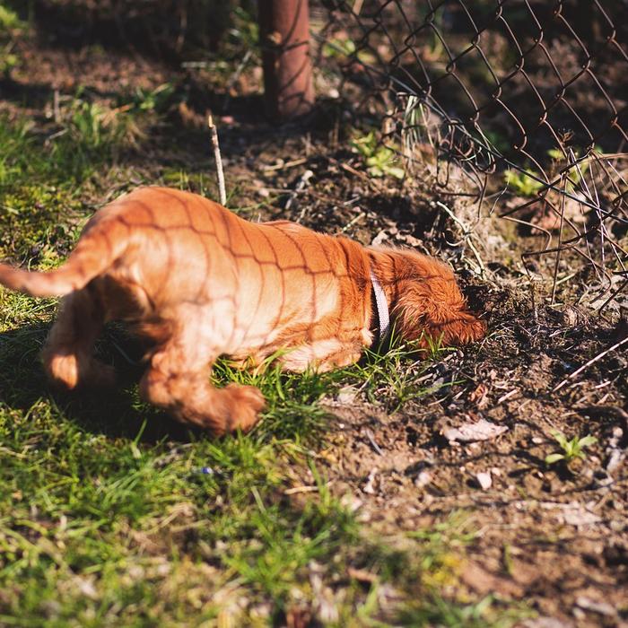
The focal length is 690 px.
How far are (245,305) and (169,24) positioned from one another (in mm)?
3856

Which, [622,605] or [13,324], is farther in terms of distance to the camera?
[13,324]

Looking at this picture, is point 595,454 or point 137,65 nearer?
point 595,454

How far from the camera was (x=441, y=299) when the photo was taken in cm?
350

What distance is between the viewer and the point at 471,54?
580 cm

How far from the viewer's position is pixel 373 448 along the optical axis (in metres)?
2.85

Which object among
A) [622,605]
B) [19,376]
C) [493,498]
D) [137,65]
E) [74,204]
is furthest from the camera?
[137,65]

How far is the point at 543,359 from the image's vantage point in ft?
10.7

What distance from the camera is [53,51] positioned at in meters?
5.84

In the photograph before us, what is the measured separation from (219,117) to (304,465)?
3.15 m

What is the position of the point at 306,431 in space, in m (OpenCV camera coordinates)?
(-0.03, 0.48, 2.84)

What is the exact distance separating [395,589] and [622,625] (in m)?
0.69

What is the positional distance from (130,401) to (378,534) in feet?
4.14

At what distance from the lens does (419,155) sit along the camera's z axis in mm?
4406

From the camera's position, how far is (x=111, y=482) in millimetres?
2535

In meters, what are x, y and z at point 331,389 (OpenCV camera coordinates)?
(0.08, 0.34, 3.08)

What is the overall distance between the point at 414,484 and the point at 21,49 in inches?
202

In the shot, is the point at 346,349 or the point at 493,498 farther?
the point at 346,349

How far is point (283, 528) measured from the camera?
95.3 inches

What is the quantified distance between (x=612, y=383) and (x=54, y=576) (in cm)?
238

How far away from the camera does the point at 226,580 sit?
2211 millimetres

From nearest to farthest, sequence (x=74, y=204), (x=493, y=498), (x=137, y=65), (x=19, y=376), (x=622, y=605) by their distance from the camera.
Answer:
(x=622, y=605) → (x=493, y=498) → (x=19, y=376) → (x=74, y=204) → (x=137, y=65)

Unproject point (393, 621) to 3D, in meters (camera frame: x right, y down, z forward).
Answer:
(0.24, 0.94, 2.10)
